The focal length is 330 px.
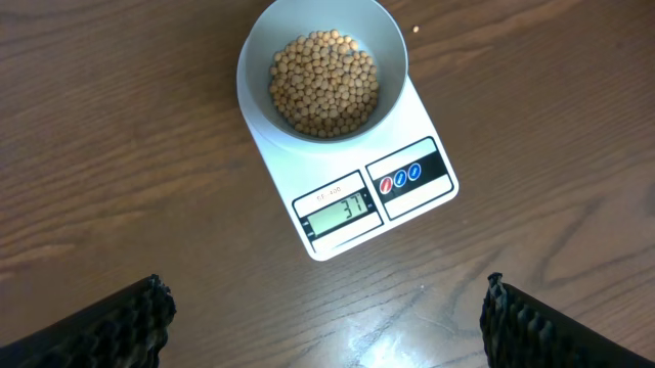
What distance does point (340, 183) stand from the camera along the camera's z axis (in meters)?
0.30

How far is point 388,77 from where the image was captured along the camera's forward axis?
26.9 centimetres

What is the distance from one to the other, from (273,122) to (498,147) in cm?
22.2

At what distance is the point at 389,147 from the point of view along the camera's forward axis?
0.985ft

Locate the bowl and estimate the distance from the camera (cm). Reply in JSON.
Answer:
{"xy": [257, 51], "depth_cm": 25.3}

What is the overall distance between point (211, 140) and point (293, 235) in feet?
0.40

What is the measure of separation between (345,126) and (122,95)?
0.731 feet

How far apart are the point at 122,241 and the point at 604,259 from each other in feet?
1.52

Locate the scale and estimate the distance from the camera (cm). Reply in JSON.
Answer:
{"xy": [308, 173], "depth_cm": 29.5}

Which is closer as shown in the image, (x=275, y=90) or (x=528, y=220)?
(x=275, y=90)

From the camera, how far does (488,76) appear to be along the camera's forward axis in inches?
12.97

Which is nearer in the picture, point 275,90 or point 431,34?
point 275,90

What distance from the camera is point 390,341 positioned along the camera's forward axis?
0.31 m

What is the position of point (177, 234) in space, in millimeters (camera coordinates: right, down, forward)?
(-144, 48, 313)

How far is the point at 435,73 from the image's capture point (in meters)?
0.33

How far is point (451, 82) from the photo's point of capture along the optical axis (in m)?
0.33

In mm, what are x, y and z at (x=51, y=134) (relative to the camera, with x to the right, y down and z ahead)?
(-268, -48, 316)

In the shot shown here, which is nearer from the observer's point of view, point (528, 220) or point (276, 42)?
point (276, 42)

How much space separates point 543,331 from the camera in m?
0.07
